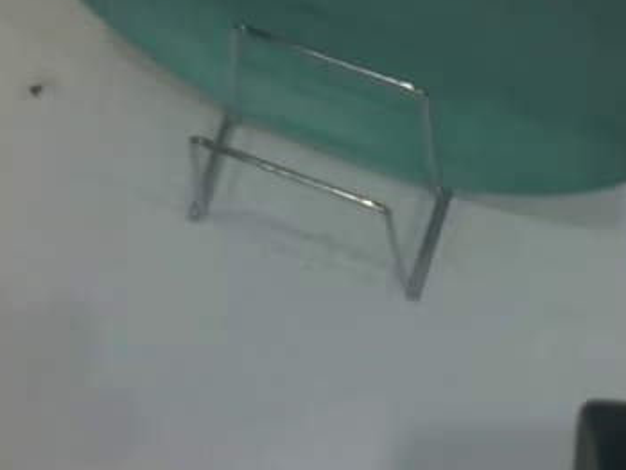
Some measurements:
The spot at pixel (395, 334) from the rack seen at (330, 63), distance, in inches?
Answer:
around 3.9 inches
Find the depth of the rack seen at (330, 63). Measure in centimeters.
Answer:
around 37.3 centimeters
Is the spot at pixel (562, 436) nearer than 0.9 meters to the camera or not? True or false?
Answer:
true
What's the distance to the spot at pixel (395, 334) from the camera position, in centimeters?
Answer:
around 39.1 centimeters
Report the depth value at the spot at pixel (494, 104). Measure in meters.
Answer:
around 0.348 meters
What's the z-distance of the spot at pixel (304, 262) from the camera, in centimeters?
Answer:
around 39.9 centimeters
